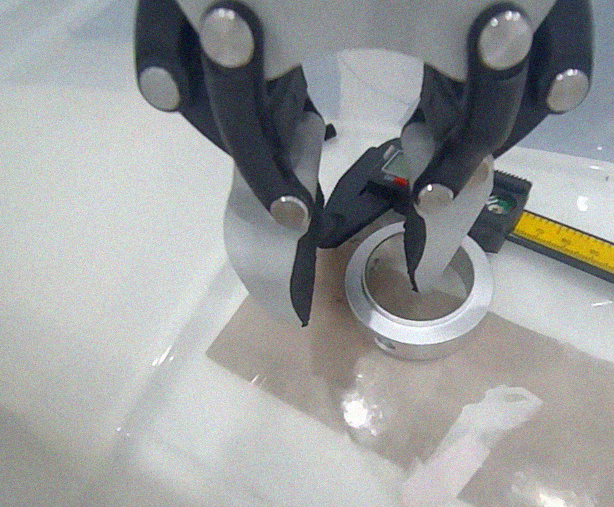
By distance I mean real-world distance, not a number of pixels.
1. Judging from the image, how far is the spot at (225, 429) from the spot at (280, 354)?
Looks like 30 millimetres.
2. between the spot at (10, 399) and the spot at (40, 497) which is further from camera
The spot at (10, 399) lies farther out.
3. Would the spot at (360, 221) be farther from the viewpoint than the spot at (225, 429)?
yep
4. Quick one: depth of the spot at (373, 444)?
106 millimetres from the camera.
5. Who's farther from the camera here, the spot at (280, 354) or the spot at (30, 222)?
Probably the spot at (30, 222).
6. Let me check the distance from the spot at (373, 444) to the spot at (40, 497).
About 114 millimetres.
